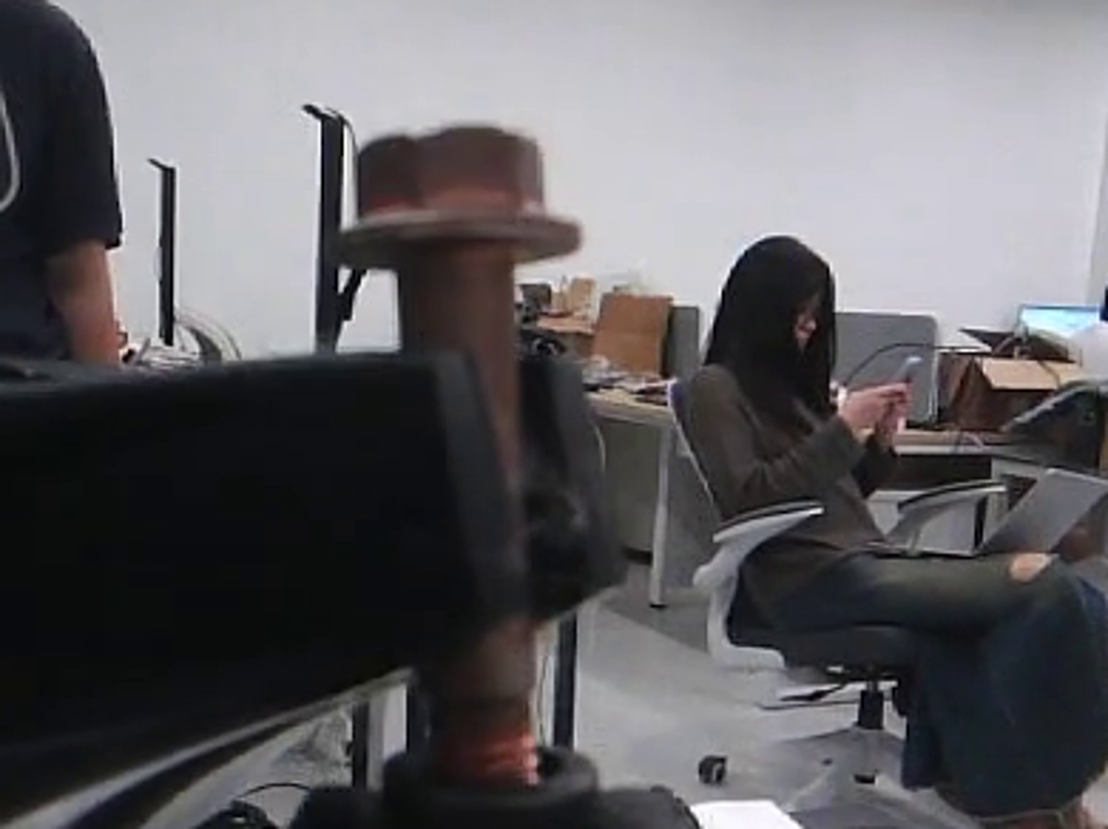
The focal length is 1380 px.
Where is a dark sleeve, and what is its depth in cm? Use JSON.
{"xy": [78, 174], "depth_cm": 155.8}
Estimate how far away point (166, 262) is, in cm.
288.0
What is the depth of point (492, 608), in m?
0.099
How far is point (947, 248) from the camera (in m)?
4.672
